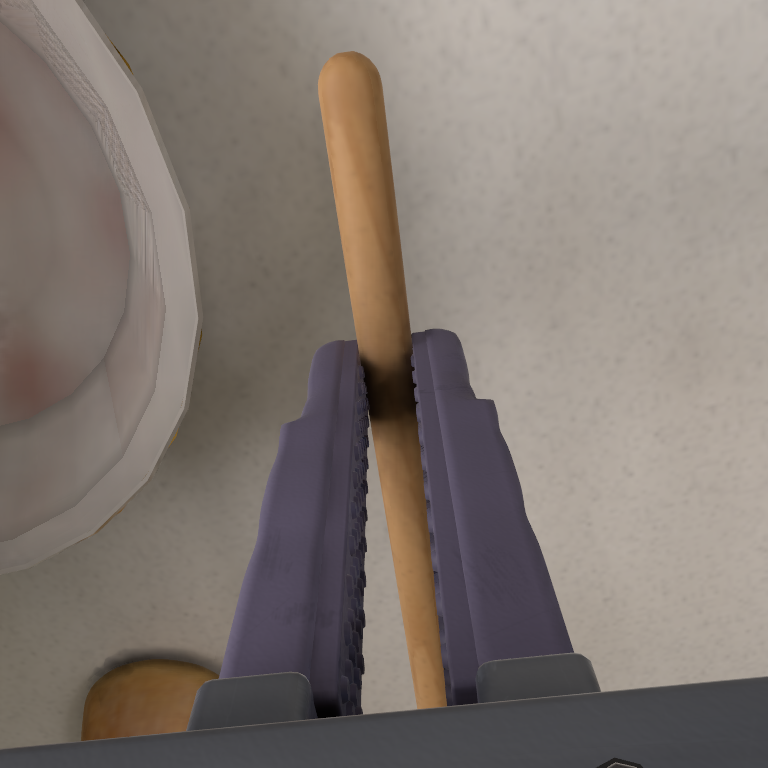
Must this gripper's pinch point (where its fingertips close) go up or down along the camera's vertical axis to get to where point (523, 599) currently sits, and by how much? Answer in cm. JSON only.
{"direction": "down", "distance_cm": 3.0}

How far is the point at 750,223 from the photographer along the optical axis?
25.7 centimetres

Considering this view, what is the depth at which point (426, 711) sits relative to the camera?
6.0 cm

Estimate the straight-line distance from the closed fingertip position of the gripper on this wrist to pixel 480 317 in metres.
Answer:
0.114

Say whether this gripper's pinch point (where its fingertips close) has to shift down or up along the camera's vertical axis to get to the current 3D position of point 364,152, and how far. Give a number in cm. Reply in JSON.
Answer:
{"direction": "up", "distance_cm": 4.1}

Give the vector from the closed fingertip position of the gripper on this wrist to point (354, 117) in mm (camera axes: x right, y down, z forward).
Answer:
(-7, -46, -37)

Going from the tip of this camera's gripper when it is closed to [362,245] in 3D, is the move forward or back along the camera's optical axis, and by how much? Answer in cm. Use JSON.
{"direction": "back", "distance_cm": 2.6}

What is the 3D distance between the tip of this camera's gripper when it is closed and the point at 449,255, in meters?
0.107

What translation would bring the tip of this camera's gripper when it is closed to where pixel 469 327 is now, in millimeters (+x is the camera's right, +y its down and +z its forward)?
(33, -18, 108)

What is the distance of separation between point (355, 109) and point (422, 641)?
0.140 m

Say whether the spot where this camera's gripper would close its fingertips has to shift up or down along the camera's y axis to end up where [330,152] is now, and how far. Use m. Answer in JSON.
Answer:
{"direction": "up", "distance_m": 0.042}

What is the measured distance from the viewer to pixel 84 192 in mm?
237

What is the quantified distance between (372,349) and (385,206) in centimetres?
3.2

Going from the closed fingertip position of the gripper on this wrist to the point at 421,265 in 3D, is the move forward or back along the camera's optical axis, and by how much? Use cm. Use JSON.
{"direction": "forward", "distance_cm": 9.6}

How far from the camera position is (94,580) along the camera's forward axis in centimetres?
33.5

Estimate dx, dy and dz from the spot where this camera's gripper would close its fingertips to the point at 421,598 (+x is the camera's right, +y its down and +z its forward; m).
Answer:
(0.009, 0.062, 0.018)

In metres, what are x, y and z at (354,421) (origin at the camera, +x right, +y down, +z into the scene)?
(-0.006, 0.007, 0.130)

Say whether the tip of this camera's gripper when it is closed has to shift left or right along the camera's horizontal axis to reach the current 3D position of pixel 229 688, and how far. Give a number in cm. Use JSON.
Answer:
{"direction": "left", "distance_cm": 1.8}

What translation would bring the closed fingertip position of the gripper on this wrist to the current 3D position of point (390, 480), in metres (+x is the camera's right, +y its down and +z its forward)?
(0.000, 0.028, 0.001)
